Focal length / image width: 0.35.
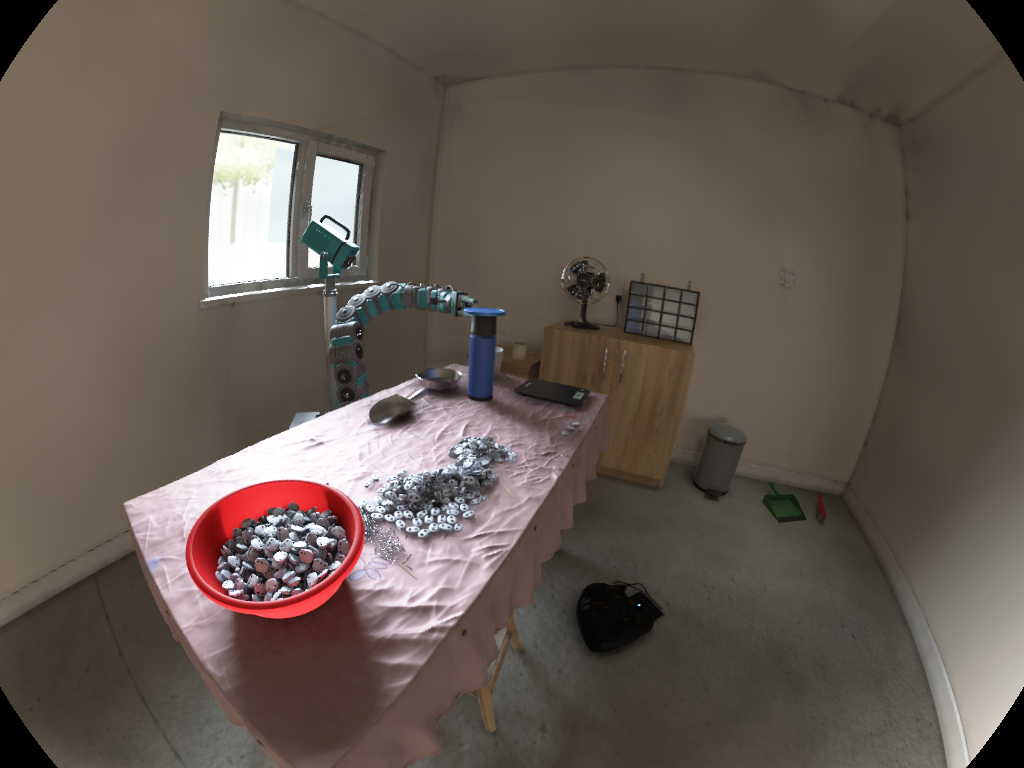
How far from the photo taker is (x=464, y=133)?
2176 mm

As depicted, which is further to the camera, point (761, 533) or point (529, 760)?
point (761, 533)

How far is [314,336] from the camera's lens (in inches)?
69.77

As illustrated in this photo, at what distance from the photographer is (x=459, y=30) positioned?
135.4 cm

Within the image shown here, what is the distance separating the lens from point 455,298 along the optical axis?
1140mm

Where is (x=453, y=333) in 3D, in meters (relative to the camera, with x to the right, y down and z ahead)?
(-0.439, -0.379, 2.648)

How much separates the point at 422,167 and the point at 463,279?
90.3 centimetres

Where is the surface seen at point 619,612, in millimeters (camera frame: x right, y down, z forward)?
(360, 765, 996)

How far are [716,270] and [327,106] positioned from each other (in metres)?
2.39

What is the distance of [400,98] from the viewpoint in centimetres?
177.4

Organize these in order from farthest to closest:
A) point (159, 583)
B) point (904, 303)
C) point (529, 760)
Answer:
point (904, 303), point (529, 760), point (159, 583)

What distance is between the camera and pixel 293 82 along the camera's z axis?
1103 mm

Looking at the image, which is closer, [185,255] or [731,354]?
[185,255]

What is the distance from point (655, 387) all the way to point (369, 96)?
2.37 meters

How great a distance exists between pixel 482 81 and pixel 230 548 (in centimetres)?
297.6

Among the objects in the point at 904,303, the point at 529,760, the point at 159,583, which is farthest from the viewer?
the point at 904,303

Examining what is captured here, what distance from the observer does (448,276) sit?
2.54 m

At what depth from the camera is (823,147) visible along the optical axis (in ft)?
4.06

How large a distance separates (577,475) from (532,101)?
240.8cm

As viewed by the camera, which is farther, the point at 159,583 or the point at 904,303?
the point at 904,303

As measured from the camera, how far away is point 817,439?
5.642 feet

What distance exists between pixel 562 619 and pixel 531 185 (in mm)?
2370

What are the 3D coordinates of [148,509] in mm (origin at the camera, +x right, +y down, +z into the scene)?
(-667, 230, 384)
